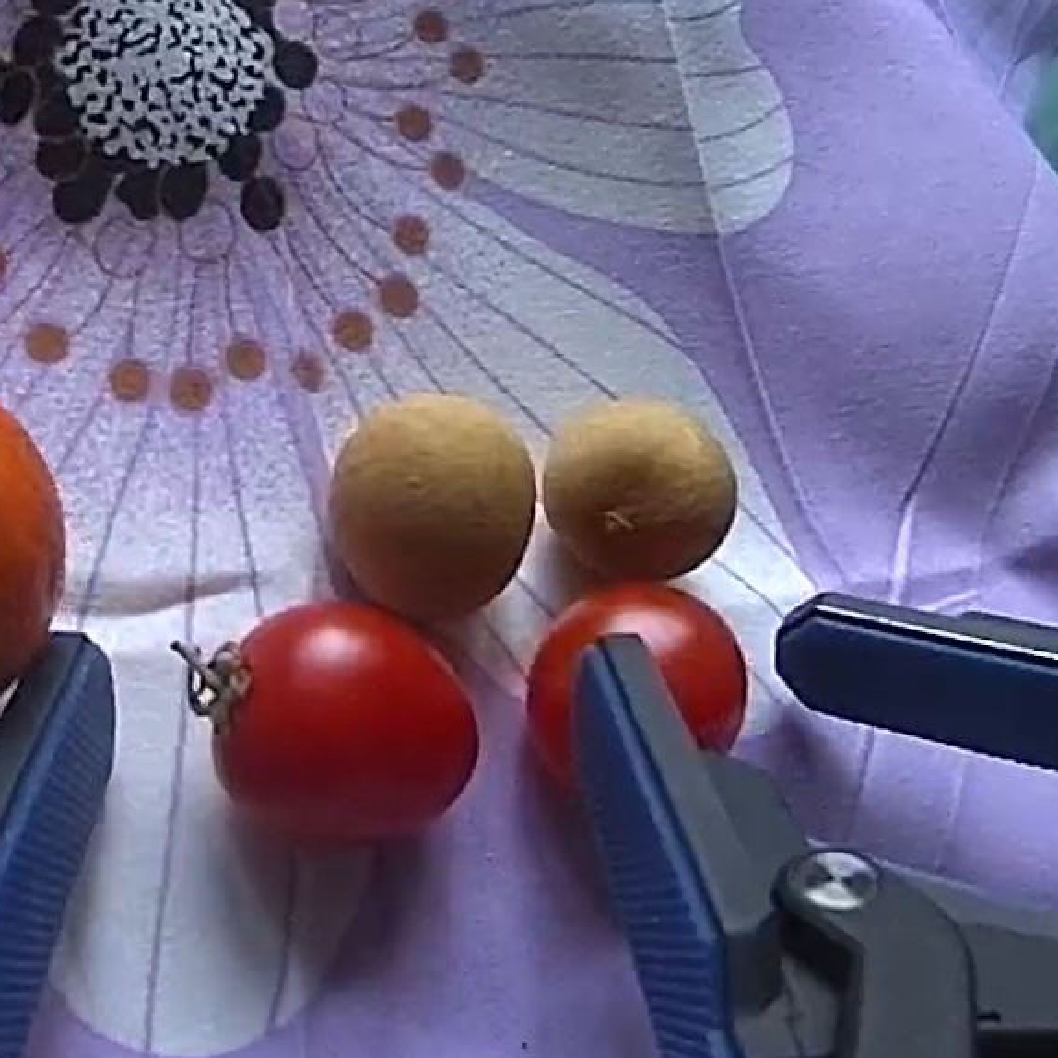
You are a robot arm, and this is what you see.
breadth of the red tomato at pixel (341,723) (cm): 2.8
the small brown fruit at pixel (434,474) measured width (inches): 1.0
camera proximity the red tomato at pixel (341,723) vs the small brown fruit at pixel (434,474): red tomato
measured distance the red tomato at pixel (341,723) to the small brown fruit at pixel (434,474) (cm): 3.3
